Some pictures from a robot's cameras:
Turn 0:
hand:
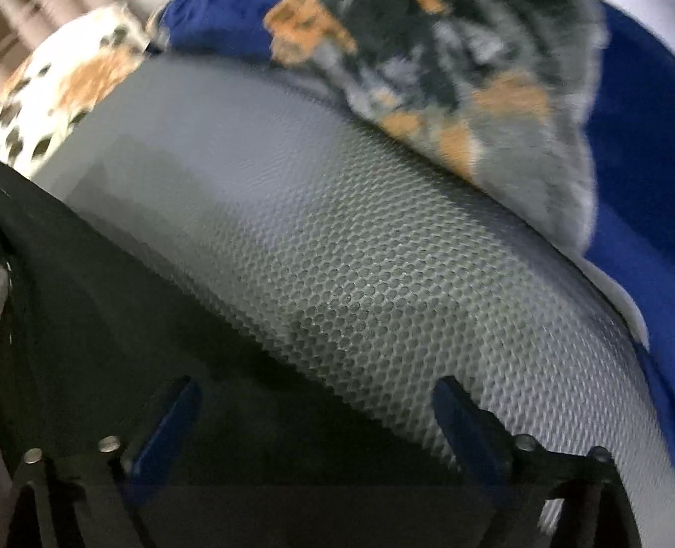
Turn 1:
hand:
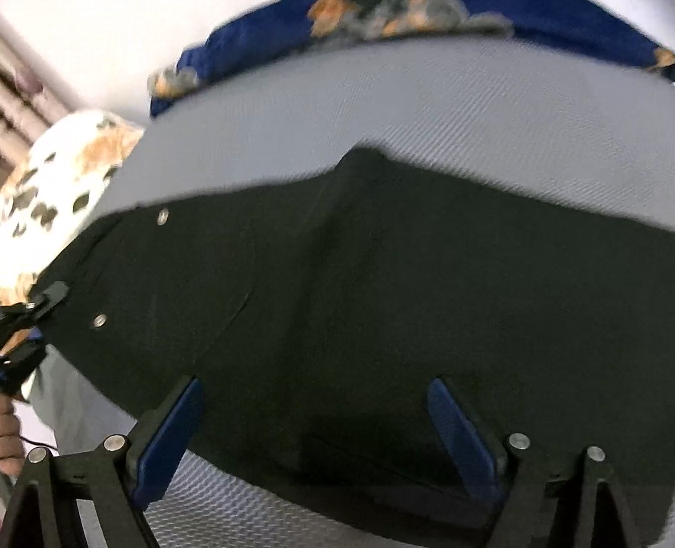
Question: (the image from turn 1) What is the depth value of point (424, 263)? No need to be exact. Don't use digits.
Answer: eighteen centimetres

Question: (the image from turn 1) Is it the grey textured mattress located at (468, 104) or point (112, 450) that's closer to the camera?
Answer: point (112, 450)

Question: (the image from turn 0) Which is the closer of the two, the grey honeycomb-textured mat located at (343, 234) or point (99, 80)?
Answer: the grey honeycomb-textured mat located at (343, 234)

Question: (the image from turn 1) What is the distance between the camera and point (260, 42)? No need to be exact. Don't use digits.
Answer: thirty-nine centimetres

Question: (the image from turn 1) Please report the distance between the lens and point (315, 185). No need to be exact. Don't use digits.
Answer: twenty-three centimetres

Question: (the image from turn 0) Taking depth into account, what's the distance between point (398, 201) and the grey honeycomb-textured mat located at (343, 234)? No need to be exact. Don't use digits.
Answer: three centimetres

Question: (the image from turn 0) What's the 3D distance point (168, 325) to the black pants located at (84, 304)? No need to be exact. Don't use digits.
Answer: eight centimetres

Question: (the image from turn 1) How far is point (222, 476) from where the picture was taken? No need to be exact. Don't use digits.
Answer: sixteen centimetres

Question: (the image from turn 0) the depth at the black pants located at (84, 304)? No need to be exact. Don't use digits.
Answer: sixteen centimetres

